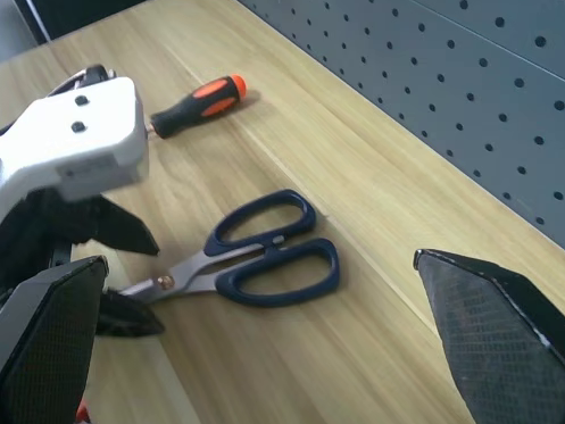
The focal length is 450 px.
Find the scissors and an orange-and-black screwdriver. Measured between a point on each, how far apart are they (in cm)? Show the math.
Scissors: at (183, 281), depth: about 28.4 cm
Orange-and-black screwdriver: at (216, 97), depth: about 37.4 cm
Offset across the image: about 14.5 cm
Depth offset = 37.4 - 28.4 = 9.0 cm
Distance = sqrt(offset across the image^2 + depth offset^2) = sqrt(14.5^2 + 9.0^2) = 17.1 cm
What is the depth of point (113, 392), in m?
0.252
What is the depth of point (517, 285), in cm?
7.5
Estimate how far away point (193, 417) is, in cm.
23.8
